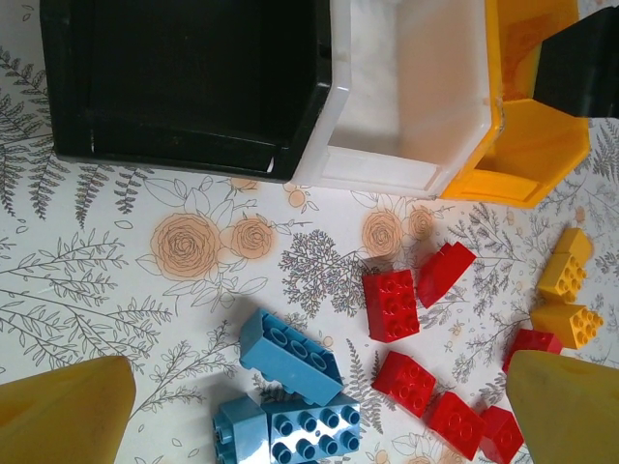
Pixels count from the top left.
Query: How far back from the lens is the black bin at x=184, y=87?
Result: Roughly 22.7 cm.
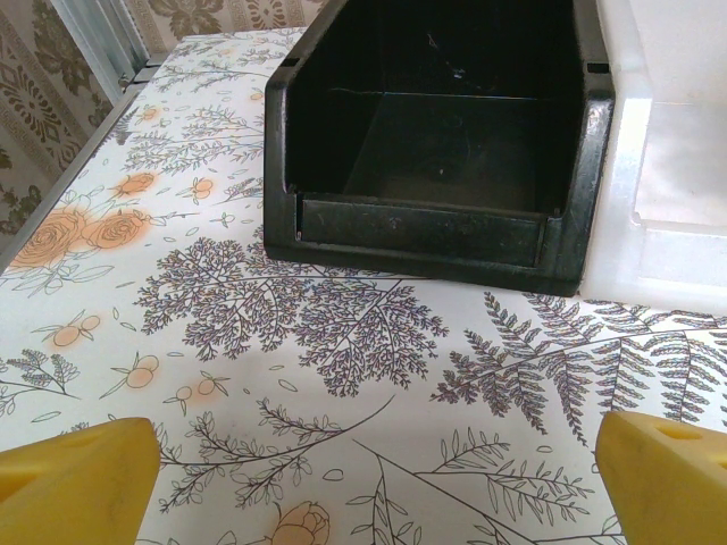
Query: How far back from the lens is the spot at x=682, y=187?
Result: Roughly 21.4 cm.
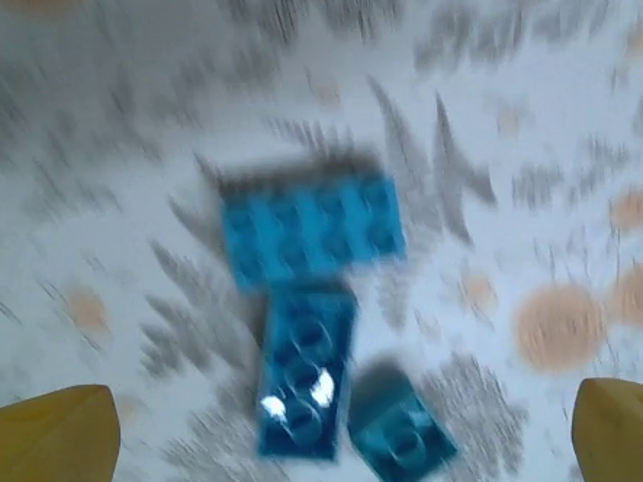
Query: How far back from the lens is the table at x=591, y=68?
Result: Roughly 22.1 cm.
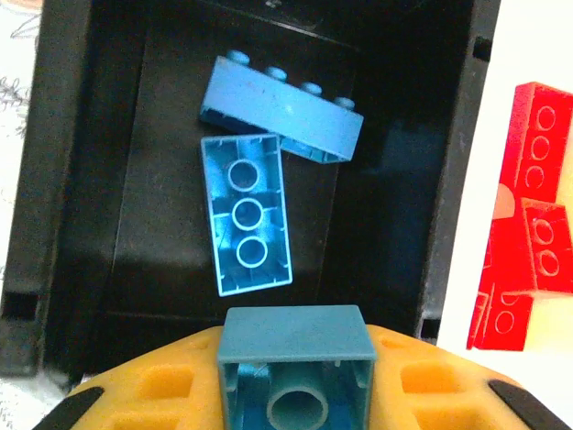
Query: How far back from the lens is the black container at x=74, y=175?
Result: Roughly 8.7 cm.
